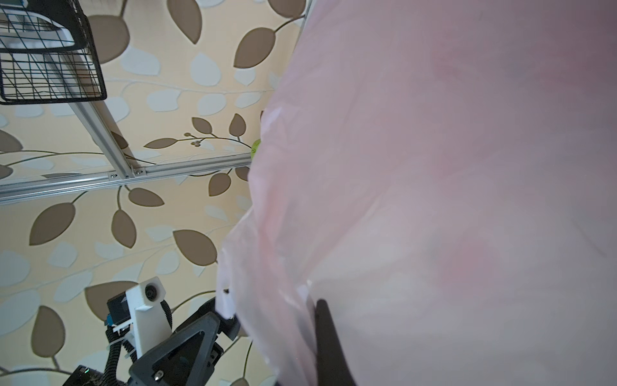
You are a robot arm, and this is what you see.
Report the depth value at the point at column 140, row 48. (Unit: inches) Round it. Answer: 15 in
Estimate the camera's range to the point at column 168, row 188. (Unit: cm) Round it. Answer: 71 cm
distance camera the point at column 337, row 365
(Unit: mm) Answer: 60 mm
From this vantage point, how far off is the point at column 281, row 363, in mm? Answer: 63 mm
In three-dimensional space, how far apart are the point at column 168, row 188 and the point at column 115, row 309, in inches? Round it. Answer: 21 in
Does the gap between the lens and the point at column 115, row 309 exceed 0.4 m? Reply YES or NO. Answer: NO
